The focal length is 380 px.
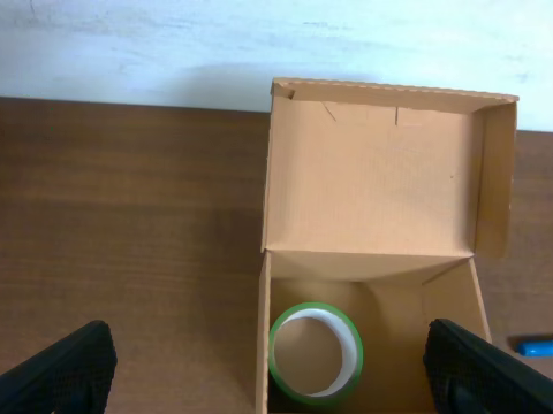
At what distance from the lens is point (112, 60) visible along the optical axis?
44.3 centimetres

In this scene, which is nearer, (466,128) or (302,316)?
(466,128)

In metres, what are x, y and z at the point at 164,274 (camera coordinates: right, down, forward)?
(-0.125, 0.075, 0.415)

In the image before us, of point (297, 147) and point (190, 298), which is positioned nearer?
point (297, 147)

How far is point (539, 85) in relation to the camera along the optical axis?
1.536 feet

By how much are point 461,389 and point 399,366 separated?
0.348 meters

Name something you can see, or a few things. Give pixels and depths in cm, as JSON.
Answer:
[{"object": "roll", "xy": [315, 355], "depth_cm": 38.9}]

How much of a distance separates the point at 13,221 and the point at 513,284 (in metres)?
0.591

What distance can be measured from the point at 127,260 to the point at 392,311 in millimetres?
301

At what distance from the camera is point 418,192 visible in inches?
13.16

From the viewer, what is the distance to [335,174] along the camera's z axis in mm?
328

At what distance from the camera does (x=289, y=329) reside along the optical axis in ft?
1.305

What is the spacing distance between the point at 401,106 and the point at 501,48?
0.637 feet

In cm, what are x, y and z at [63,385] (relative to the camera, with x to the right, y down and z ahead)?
(-4.2, 3.6, 7.3)

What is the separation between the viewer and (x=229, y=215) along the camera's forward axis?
452 millimetres

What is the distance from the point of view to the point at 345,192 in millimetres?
330

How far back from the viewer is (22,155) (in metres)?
0.464

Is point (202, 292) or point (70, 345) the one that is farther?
point (202, 292)
